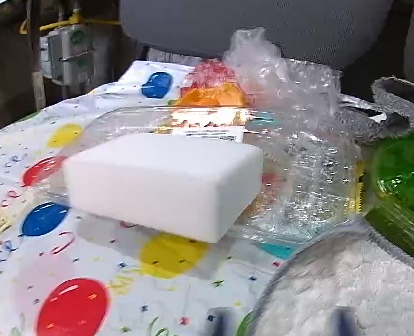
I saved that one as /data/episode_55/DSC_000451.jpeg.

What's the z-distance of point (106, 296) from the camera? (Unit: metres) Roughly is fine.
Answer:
approximately 0.15 meters
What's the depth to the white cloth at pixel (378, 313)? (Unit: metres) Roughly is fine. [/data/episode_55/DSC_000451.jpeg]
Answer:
approximately 0.10 meters
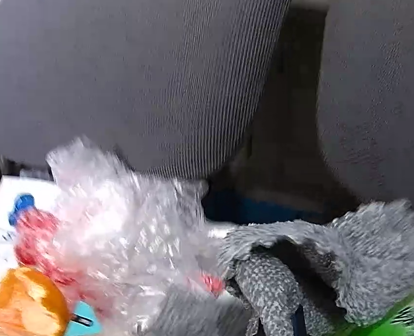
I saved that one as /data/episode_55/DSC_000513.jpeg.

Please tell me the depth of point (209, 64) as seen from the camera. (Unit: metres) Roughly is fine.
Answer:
approximately 0.20 meters
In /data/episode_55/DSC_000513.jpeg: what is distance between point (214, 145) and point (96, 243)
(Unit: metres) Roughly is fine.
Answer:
approximately 0.11 meters
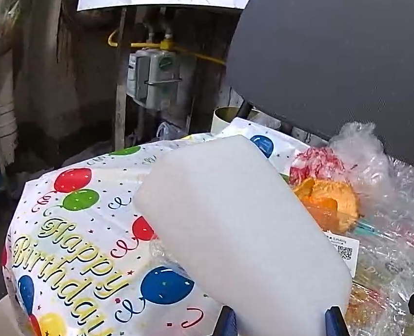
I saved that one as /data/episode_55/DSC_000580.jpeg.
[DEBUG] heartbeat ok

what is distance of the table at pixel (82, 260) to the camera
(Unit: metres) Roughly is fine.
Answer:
approximately 0.23 meters
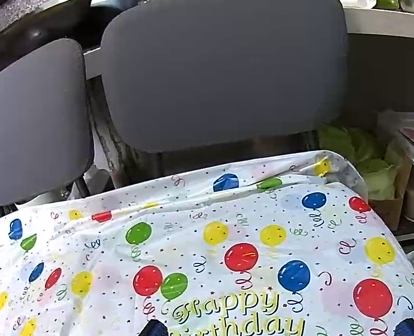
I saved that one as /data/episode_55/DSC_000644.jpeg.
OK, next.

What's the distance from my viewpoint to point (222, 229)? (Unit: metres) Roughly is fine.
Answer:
approximately 0.42 meters
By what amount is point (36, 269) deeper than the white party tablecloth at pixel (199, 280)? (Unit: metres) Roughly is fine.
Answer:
approximately 0.11 meters
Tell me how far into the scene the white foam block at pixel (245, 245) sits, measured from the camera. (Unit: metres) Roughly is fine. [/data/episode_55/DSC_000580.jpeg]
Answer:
approximately 0.11 meters
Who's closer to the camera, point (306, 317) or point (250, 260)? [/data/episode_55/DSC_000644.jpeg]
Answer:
point (306, 317)
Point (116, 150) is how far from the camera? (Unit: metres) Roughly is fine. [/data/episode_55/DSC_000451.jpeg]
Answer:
approximately 0.17 meters
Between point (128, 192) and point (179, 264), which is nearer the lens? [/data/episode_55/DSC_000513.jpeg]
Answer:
point (179, 264)
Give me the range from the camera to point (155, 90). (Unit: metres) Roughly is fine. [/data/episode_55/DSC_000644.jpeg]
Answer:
approximately 0.48 meters
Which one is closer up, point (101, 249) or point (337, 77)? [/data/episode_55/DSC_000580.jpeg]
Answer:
point (101, 249)
